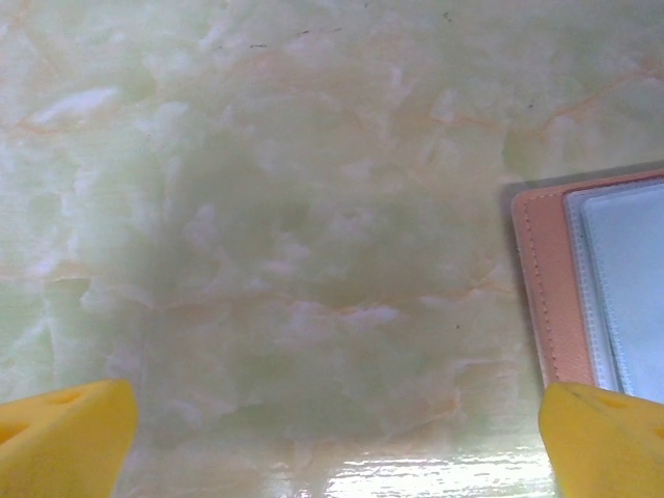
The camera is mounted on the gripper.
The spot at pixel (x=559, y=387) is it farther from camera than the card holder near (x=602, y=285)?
no
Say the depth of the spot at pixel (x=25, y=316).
about 0.135 m
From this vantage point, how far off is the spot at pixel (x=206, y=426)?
about 0.132 m
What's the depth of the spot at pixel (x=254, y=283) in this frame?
about 0.135 m
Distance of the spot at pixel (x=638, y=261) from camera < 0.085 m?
no
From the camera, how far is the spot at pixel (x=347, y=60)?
about 0.142 m
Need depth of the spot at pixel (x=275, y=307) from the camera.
about 0.135 m
